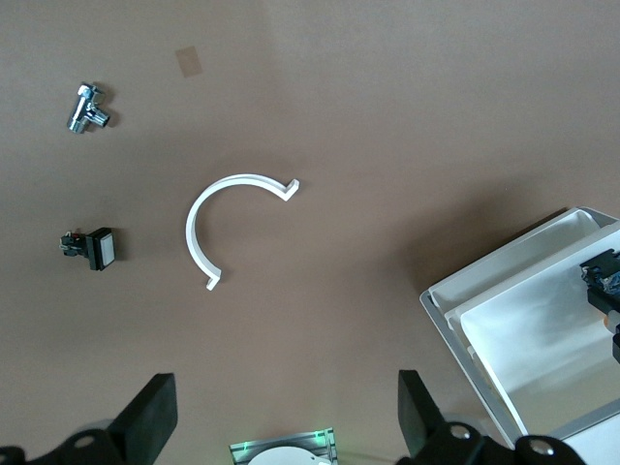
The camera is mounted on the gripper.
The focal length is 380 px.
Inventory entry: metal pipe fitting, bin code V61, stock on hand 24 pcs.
**How far is the point at [55, 183] located from the white curved strip at pixel [195, 217]? Use centimetres.**
18cm

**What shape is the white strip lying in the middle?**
A curved arc, like a C

**Estimate the camera's range to the point at [386, 50]. Use centimetres.**
Around 45cm.

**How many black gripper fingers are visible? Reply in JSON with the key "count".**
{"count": 2}

**Taking depth into account, what's the distance between the point at [190, 429] and the point at [31, 156]? Use centimetres.**
My estimate is 50cm.

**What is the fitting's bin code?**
V61

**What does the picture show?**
A robot gripper's view of a brownish surface with a white curved strip, a shiny metal fitting, a small black part and a white bin at the right.

